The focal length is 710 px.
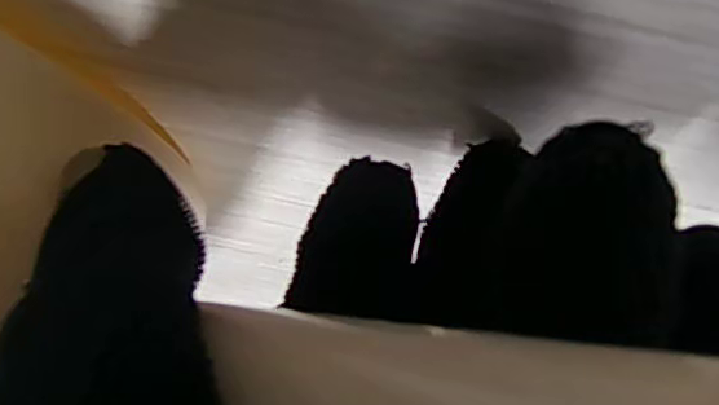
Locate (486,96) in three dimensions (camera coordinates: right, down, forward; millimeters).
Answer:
(21, -18, 116)

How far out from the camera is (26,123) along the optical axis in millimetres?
102

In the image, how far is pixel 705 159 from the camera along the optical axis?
0.12m

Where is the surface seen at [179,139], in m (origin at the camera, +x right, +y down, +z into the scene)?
(-0.039, -0.014, 0.160)

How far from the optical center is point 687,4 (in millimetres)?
86

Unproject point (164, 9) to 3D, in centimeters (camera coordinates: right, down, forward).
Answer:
(-3.0, -3.0, 11.6)

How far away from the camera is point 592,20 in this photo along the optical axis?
94 mm

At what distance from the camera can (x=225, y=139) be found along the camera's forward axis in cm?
15.4

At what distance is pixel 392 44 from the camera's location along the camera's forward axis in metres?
0.11

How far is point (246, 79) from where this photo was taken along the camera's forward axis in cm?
13.0

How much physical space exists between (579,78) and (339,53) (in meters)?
0.04

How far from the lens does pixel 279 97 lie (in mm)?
134

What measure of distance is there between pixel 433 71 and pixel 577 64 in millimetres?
23

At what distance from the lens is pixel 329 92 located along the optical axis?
5.02 inches
